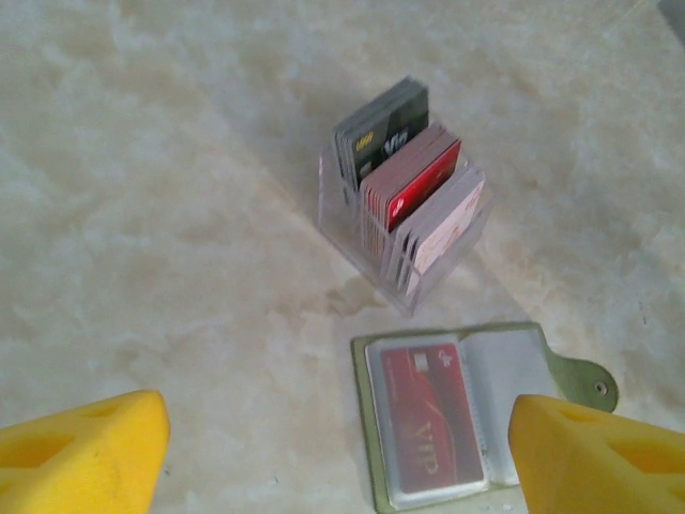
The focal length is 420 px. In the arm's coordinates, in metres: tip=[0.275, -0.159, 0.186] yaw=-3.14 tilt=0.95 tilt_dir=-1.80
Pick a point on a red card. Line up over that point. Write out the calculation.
Red card: at (430, 423)
Spot straight below the gripper: (244, 445)
Offset right in the picture: about 0.113 m
Offset up in the picture: about 0.015 m
Picture right, in the arm's axes = (cos(yaw), sin(yaw)) = (cos(-3.14), sin(-3.14)) = (-1.000, -0.002)
Picture up, in the arm's axes = (-sin(yaw), cos(yaw)) = (0.002, -1.000)
Move = offset right * picture right + offset up * picture up = 0.113 * (-1.000, -0.002) + 0.015 * (0.002, -1.000) = (-0.113, -0.015) m
Goal = tip + move = (0.275, -0.159) + (-0.113, -0.015) = (0.162, -0.174) m
Distance to move = sqrt((-0.113)^2 + (-0.015)^2) = 0.114 m
Lined up before the move (within 0.02 m)? 0.114 >= 0.02, so no
